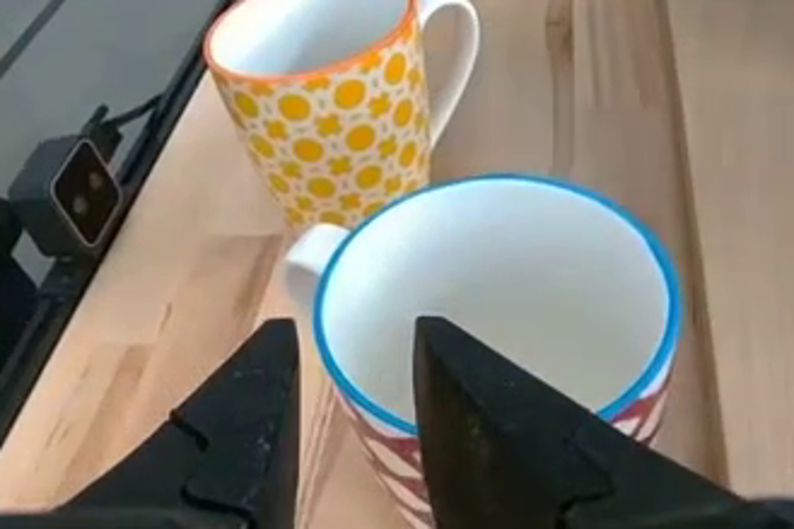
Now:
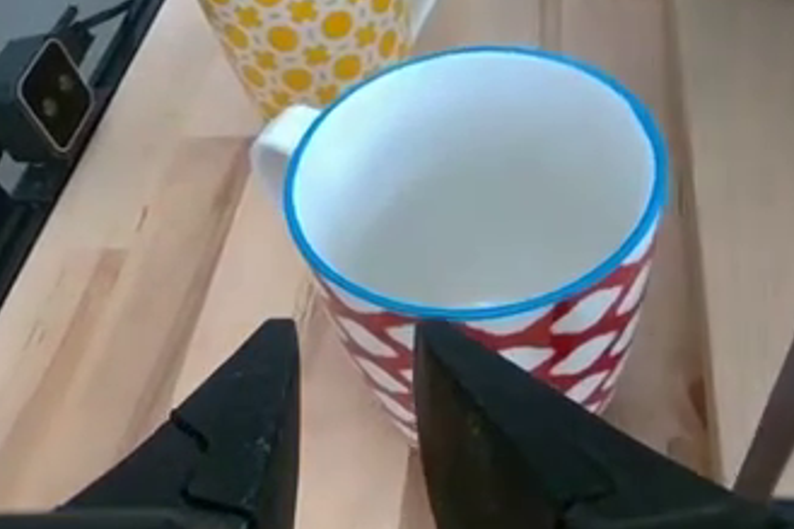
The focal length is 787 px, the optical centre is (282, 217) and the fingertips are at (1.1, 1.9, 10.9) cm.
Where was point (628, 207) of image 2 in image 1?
[644, 341]
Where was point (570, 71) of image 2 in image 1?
[588, 203]
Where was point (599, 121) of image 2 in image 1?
[617, 255]
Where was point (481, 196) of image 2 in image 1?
[502, 315]
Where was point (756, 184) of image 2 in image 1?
[771, 308]
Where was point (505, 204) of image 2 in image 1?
[525, 322]
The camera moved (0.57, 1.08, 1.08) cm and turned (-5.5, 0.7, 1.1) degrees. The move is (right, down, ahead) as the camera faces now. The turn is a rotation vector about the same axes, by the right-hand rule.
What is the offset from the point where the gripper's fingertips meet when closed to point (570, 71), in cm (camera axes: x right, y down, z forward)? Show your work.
Same point in image 1: (588, 203)
Lens distortion: small
Corrected for the turn = (588, 203) rotated by (5.5, -0.7, -1.1) degrees = (578, 121)
Disparity in y = 121 - 71 = 50 px
Pixels from centre = 121 - 217 = -96 px
Depth = (focal length * move down - pixels from centre * move ahead) / disparity = (787 * 1.08 - (-96) * 1.08) / 50 = (849.96 - (-103.68)) / 50 = 953.64 / 50 = 19.1 cm
Right of the camera = (x - centre x) * depth / focal length = (570 - 282) * 19.1 / 787 = 7.0 cm
Down from the camera = (y - centre y) * depth / focal length = (71 - 217) * 19.1 / 787 = -3.5 cm
From the fingertips = (right, down, depth) - fingertips = (7.0, -3.5, 19.1) - (1.1, 1.9, 10.9) = (5.9, -5.4, 8.2) cm
Is that point where the fingertips would close? no
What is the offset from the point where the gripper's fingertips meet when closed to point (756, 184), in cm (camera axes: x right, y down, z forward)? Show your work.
Same point in image 1: (771, 308)
Lens distortion: small
Corrected for the turn = (771, 308) rotated by (5.5, -0.7, -1.1) degrees = (756, 222)
Disparity in y = 222 - 184 = 38 px
Pixels from centre = 222 - 217 = 5 px
Depth = (focal length * move down - pixels from centre * move ahead) / disparity = (787 * 1.08 - 5 * 1.08) / 38 = (849.96 - 5.4) / 38 = 844.56 / 38 = 22.2 cm
Right of the camera = (x - centre x) * depth / focal length = (756 - 282) * 22.2 / 787 = 13.4 cm
Down from the camera = (y - centre y) * depth / focal length = (184 - 217) * 22.2 / 787 = -0.9 cm
From the fingertips = (right, down, depth) - fingertips = (13.4, -0.9, 22.2) - (1.1, 1.9, 10.9) = (12.3, -2.8, 11.3) cm
Is that point where the fingertips would close? no
